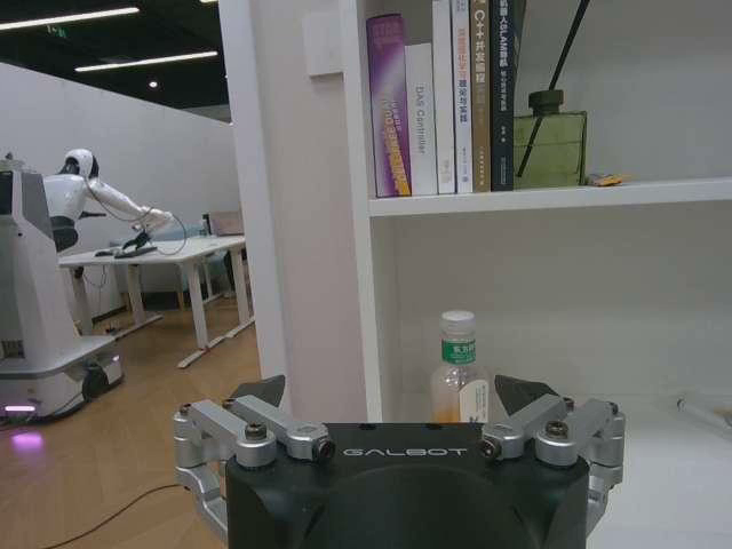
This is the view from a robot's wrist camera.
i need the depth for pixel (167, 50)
5.79 m.
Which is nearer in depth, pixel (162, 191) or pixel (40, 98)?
Pixel (40, 98).
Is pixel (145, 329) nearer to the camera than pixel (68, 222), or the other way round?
Pixel (68, 222).
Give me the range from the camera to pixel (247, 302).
3.87 m.
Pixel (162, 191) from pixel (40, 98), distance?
1.38 m.
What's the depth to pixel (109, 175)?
4.14 m.
